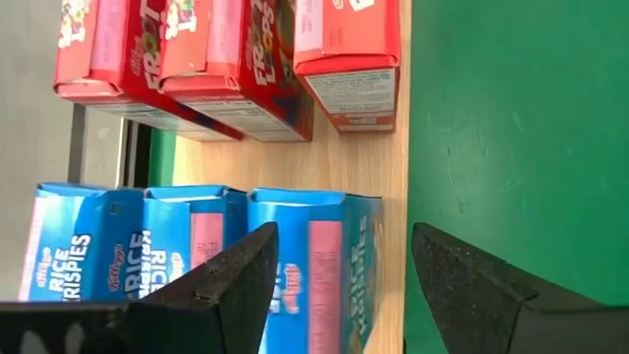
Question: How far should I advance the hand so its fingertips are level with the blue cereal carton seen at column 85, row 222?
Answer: Roughly 0.030 m.

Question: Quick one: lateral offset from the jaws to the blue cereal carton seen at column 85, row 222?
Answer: 0.114 m left, approximately.

